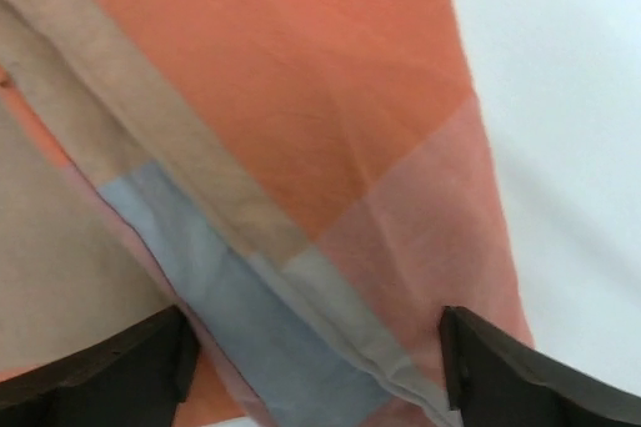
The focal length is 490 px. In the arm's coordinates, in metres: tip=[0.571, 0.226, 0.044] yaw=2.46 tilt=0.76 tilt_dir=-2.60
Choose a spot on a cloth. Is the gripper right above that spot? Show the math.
Cloth: pixel (266, 119)
Where the gripper would land: (318, 316)
Gap right in the picture ≈ -0.015 m
Gap up in the picture ≈ 0.058 m
Picture right, in the arm's axes = (cos(yaw), sin(yaw)) = (cos(2.46), sin(2.46)) = (-0.777, 0.630)
Picture up, in the arm's axes = (-sin(yaw), cos(yaw)) = (-0.630, -0.777)
Move = gap right · picture right + gap up · picture up = -0.015 · (-0.777, 0.630) + 0.058 · (-0.630, -0.777) = (-0.025, -0.055) m
Target = tip + move = (0.571, 0.226) + (-0.025, -0.055) = (0.546, 0.171) m
Length of the move = √((-0.025)² + (-0.055)²) = 0.060 m
Lined up (within 0.02 m)? 0.060 ≥ 0.02, so no
